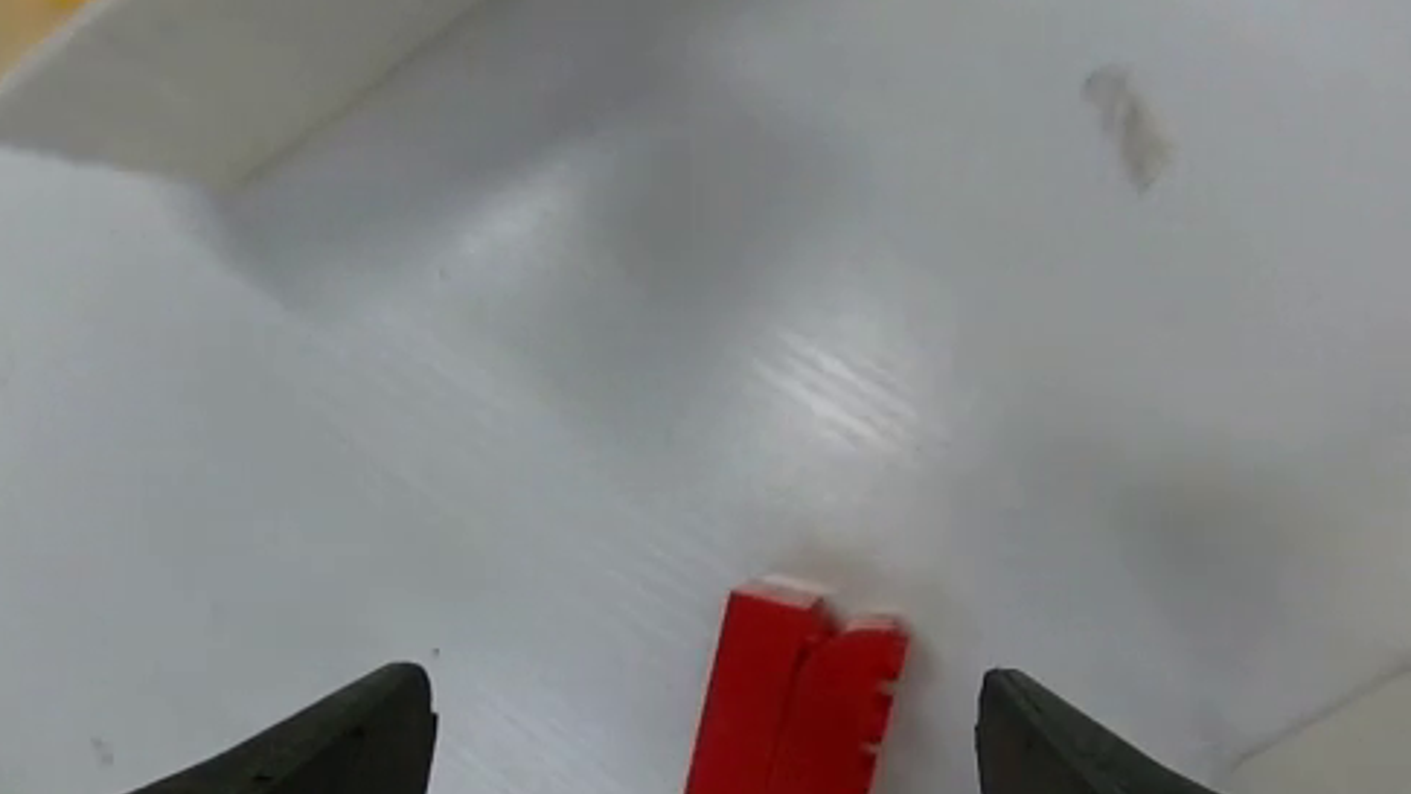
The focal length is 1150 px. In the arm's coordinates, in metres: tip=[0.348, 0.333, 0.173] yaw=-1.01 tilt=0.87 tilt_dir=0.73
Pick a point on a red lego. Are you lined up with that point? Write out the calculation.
Red lego: pixel (798, 693)
Where the gripper would land if lowered straight down: (832, 614)
Error right in the picture ≈ -0.007 m
Error up in the picture ≈ -0.018 m
Picture right, in the arm's axes = (cos(yaw), sin(yaw)) = (cos(-1.01), sin(-1.01)) = (0.532, -0.847)
Picture up, in the arm's axes = (-sin(yaw), cos(yaw)) = (0.847, 0.532)
Move = error right * picture right + error up * picture up = -0.007 * (0.532, -0.847) + (-0.018) * (0.847, 0.532) = (-0.019, -0.004) m
Target = tip + move = (0.348, 0.333) + (-0.019, -0.004) = (0.329, 0.329) m
Distance to move = sqrt((-0.019)^2 + (-0.004)^2) = 0.019 m
Lined up (within 0.02 m)? 0.019 < 0.02, so yes
